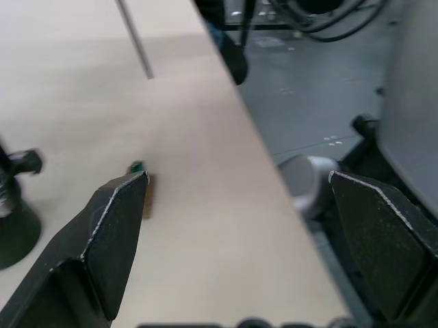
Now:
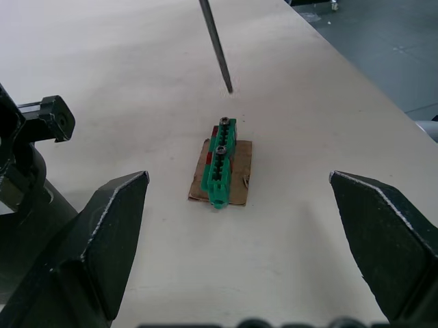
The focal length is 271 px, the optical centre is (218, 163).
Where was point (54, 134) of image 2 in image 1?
[30, 170]
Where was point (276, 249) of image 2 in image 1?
[167, 245]
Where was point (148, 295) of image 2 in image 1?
hidden
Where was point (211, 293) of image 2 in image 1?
hidden
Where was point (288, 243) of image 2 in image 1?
[175, 242]
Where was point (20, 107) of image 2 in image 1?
[10, 153]
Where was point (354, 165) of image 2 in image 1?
[231, 194]
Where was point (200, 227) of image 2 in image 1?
hidden
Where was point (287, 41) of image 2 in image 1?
[215, 92]
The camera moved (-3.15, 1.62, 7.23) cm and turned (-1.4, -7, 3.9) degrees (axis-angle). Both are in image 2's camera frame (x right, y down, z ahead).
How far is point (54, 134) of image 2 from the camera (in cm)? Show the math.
In image 1: (30, 170)
Lens distortion: small
Corrected for the turn = (30, 170) rotated by (1.4, 7, -3.9) degrees = (76, 174)
Parallax in y = 174 - 134 = 40 px
Pixels from centre = 174 - 163 = 11 px
Depth = (focal length * move down - pixels from centre * move ahead) / parallax = (271 * 1.62 - 11 * 7.23) / 40 = (439.02 - 79.53) / 40 = 359.49 / 40 = 9.0 cm
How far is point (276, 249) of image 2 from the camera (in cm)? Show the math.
In image 1: (167, 245)
Lens distortion: small
Corrected for the turn = (167, 245) rotated by (1.4, 7, -3.9) degrees = (206, 239)
Parallax in x = 206 - 276 = -70 px
Pixels from centre = 206 - 218 = -12 px
Depth = (focal length * move right - pixels from centre * move ahead) / parallax = (271 * (-3.15) - (-12) * 7.23) / (-70) = (-853.65 - (-86.76)) / (-70) = -766.89 / (-70) = 11.0 cm
